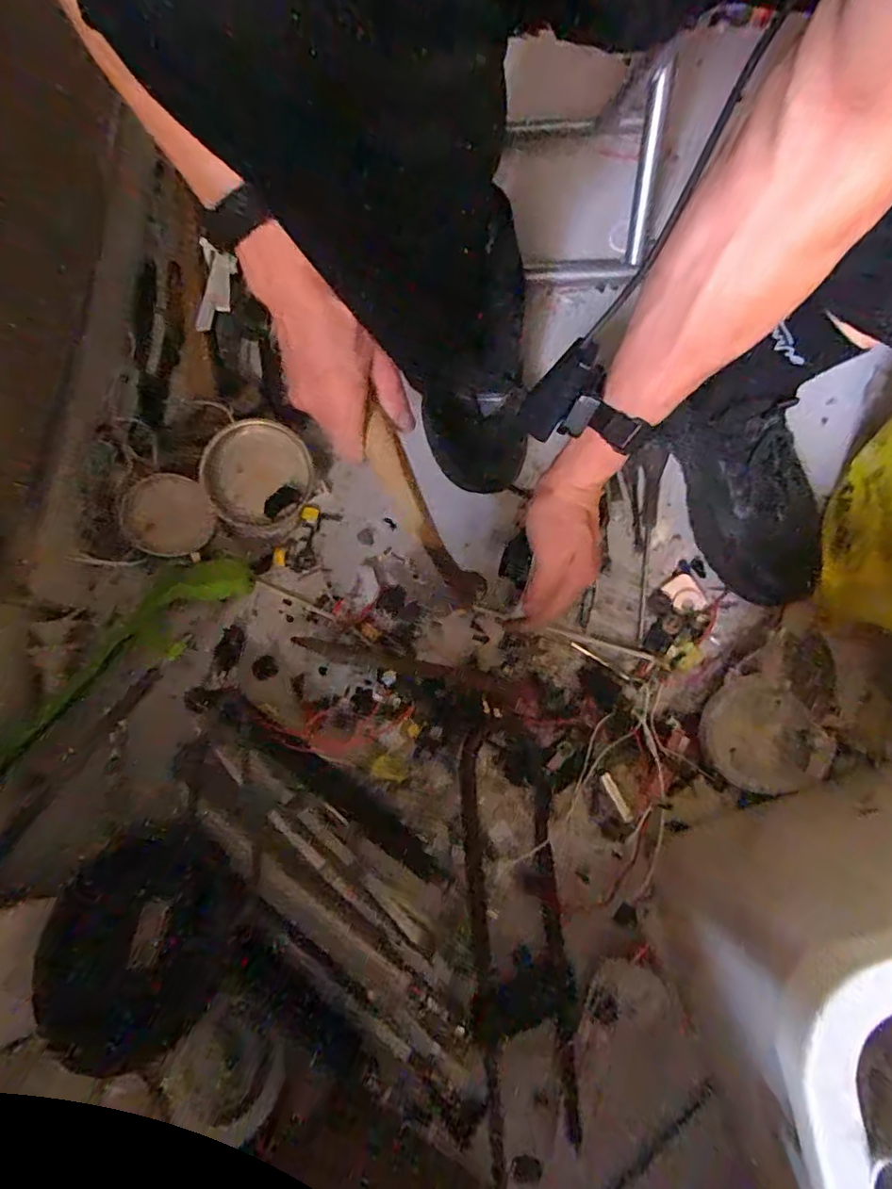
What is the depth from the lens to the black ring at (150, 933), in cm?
45.1
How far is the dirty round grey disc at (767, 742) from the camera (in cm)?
49.0
